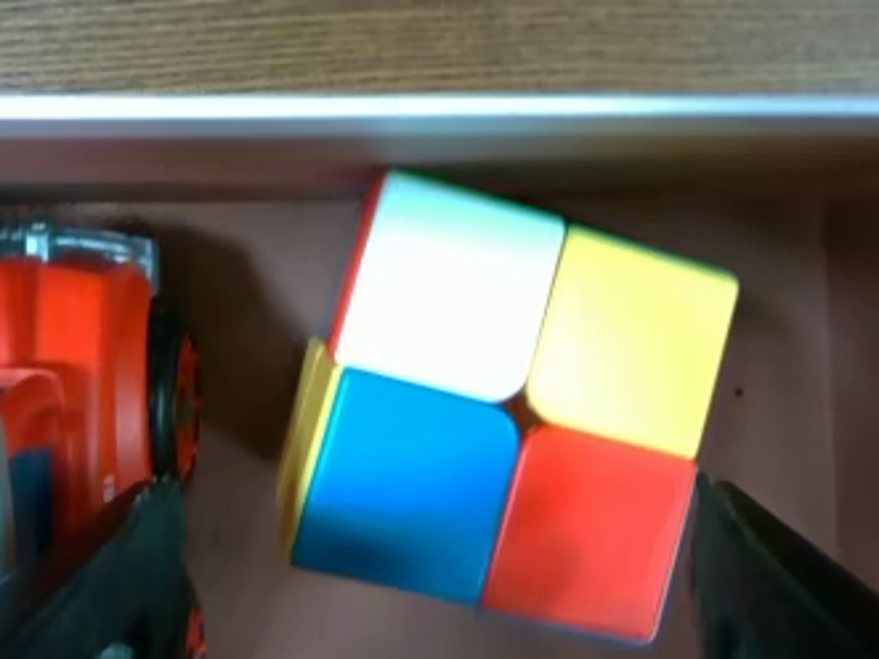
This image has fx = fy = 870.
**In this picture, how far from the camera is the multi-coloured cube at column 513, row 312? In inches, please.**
4.3 in

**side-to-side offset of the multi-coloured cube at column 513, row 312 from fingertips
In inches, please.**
0.4 in right

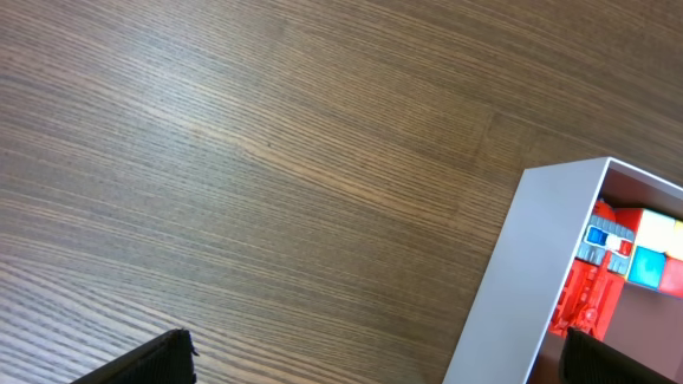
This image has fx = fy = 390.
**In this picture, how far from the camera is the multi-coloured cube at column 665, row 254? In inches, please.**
9.8 in

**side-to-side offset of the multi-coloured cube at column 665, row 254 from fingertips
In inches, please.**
7.4 in right

